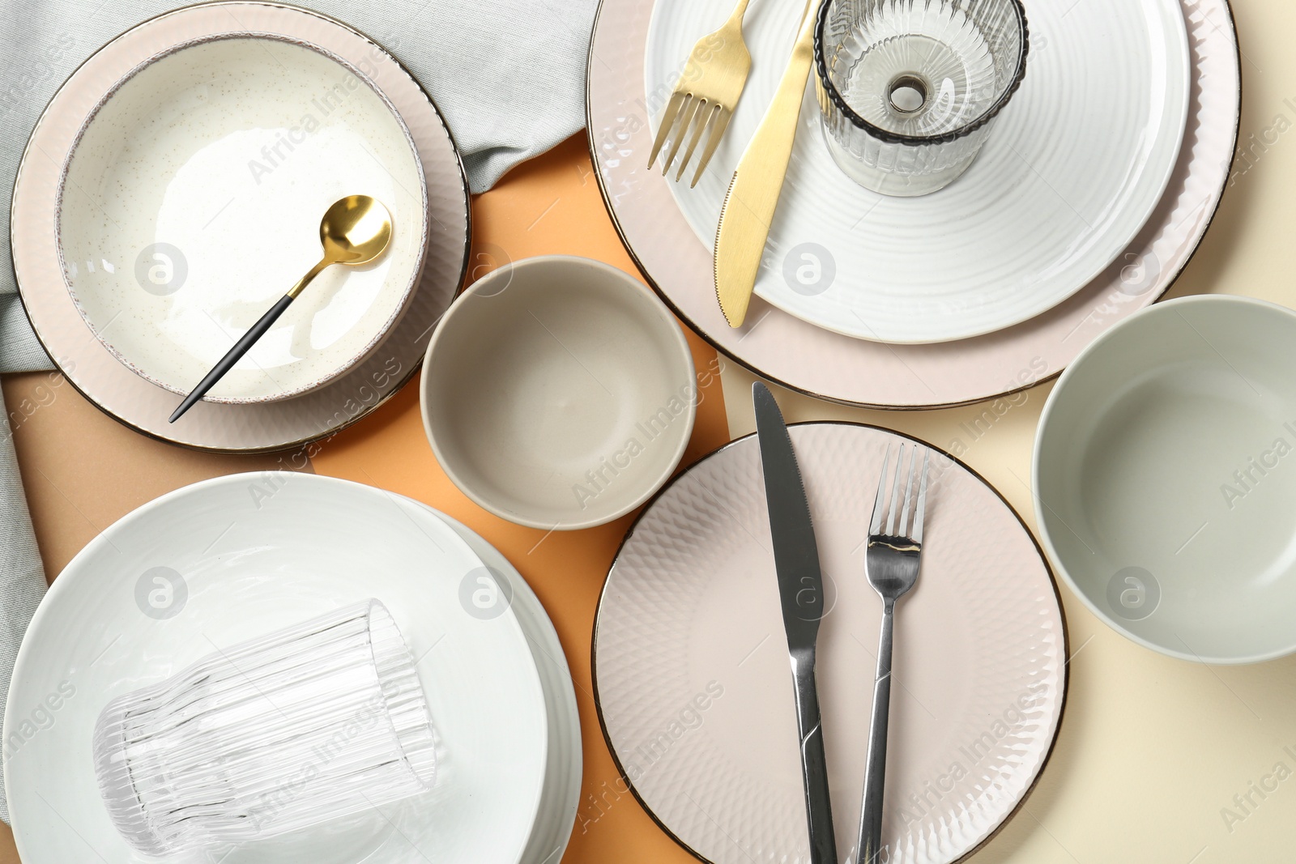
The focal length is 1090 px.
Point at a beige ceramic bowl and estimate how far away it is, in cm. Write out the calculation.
Pixel: (557, 393)
Edge pixels: (433, 341), (684, 444)
Span in pixels = √((684 − 433)² + (444 − 341)²) = 271 px
Actual span ≈ 11.5 cm
Depth = focal length × actual span ÷ span in pixels = 1090 × 11.5 ÷ 271 = 46.3 cm
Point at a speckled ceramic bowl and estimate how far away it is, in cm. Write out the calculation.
Pixel: (236, 214)
Edge pixels: (120, 359), (358, 66)
Span in pixels = √((358 − 120)² + (359 − 66)²) = 377 px
Actual span ≈ 16.3 cm
Depth = focal length × actual span ÷ span in pixels = 1090 × 16.3 ÷ 377 = 47.1 cm
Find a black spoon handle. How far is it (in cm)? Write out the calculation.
Pixel: (233, 355)
Edge pixels: (170, 421), (289, 297)
Span in pixels = √((289 − 170)² + (421 − 297)²) = 172 px
Actual span ≈ 7.1 cm
Depth = focal length × actual span ÷ span in pixels = 1090 × 7.1 ÷ 172 = 45.0 cm
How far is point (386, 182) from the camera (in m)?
0.470
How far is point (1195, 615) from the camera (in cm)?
43.0
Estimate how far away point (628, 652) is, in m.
0.448
